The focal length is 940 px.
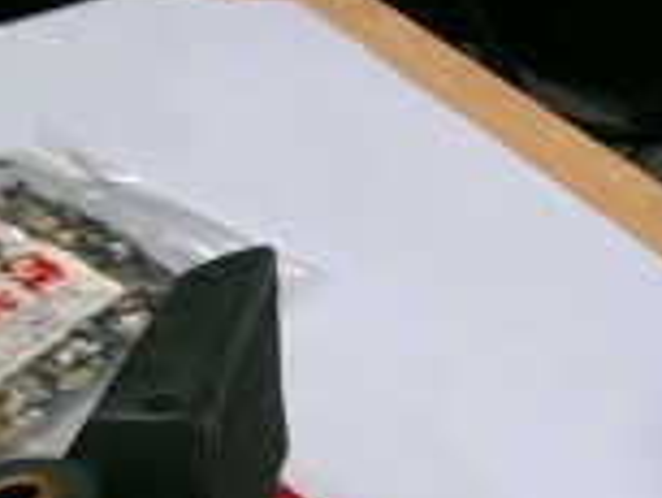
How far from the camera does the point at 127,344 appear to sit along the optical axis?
0.41 metres

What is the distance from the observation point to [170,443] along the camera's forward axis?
69 millimetres

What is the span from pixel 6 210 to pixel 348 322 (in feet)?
0.59

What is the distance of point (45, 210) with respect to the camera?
1.556ft

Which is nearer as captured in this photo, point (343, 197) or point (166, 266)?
point (166, 266)

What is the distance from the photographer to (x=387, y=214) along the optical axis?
1.634 feet

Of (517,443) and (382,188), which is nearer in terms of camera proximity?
(517,443)

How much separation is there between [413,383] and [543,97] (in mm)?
1547

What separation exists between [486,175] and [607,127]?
4.427 feet

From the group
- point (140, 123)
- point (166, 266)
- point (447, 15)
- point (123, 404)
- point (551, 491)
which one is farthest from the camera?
point (447, 15)

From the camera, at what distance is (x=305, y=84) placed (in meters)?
0.60

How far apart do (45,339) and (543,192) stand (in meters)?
0.27

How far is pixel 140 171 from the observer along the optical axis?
1.719 ft

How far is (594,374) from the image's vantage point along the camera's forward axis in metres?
0.41

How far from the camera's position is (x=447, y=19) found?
172.8cm

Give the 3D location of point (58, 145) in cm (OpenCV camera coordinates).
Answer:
(-15.1, -5.8, 54.0)

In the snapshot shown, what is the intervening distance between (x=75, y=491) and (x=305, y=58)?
22.70 inches

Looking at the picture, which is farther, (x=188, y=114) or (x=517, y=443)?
(x=188, y=114)

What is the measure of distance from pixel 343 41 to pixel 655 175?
4.008 feet

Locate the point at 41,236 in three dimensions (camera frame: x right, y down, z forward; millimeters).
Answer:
(-136, -6, 459)

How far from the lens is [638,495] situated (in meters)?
0.36

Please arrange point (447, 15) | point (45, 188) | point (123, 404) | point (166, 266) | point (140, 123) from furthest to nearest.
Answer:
point (447, 15) > point (140, 123) > point (45, 188) > point (166, 266) > point (123, 404)

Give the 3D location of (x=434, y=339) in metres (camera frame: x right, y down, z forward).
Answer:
(0.048, 0.041, 0.427)
